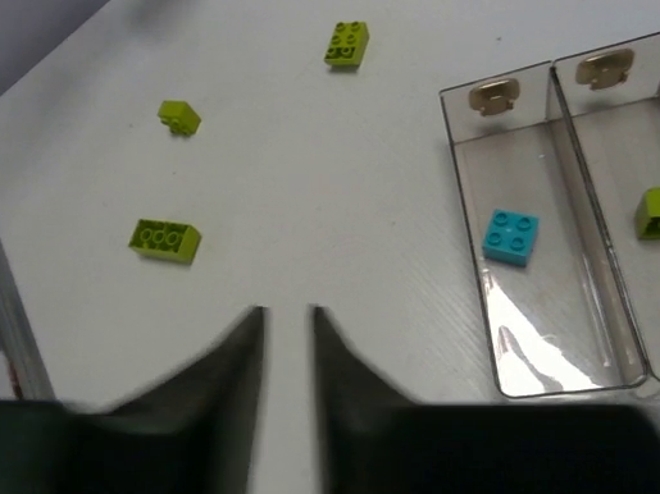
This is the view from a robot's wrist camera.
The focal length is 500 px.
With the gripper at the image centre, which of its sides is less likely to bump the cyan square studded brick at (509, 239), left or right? left
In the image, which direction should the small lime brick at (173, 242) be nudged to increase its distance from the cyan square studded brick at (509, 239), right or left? left
